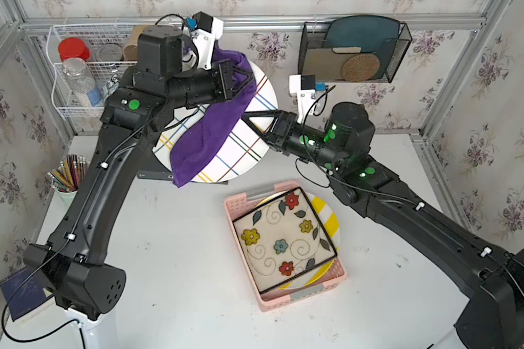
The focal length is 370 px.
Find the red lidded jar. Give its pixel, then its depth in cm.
(68, 47), 92.2 cm
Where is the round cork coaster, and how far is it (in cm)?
(356, 67), 99.0 cm
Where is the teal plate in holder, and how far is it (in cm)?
(373, 34), 94.1 cm
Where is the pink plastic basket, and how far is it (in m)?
(244, 201), 0.985 m
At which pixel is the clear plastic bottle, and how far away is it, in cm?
(75, 68), 86.5 cm
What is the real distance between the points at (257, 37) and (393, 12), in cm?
35.7
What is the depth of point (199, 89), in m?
0.595
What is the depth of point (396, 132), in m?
1.281
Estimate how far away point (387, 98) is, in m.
1.191
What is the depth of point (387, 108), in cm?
121.7
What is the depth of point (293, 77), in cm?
66.4
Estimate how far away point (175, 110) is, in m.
0.553
